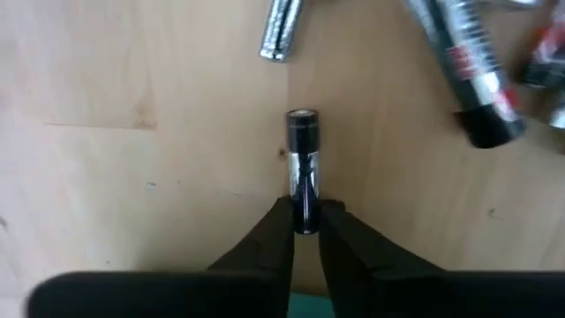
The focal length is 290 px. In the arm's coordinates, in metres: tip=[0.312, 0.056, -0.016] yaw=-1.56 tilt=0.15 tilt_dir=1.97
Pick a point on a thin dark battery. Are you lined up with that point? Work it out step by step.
Thin dark battery: pixel (302, 168)
Going straight down, the gripper lands at: (311, 211)
Error right in the picture ≈ -0.003 m
Error up in the picture ≈ 0.024 m
Picture right, in the arm's axes = (cos(yaw), sin(yaw)) = (cos(-1.56), sin(-1.56)) = (0.011, -1.000)
Picture up, in the arm's axes = (-sin(yaw), cos(yaw)) = (1.000, 0.011)
Move = error right * picture right + error up * picture up = -0.003 * (0.011, -1.000) + 0.024 * (1.000, 0.011) = (0.024, 0.003) m
Target = tip + move = (0.312, 0.056) + (0.024, 0.003) = (0.336, 0.059) m
Distance to move = sqrt(0.024^2 + 0.003^2) = 0.024 m
Lined up (within 0.02 m)? 0.024 >= 0.02, so no
